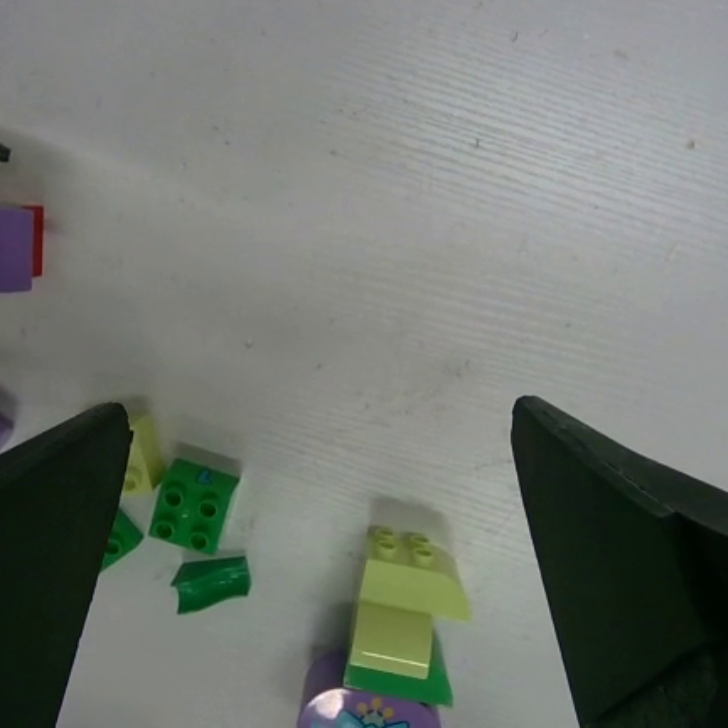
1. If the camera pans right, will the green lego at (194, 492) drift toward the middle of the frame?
no
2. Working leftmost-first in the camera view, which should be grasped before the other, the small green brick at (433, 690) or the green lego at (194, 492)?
the green lego
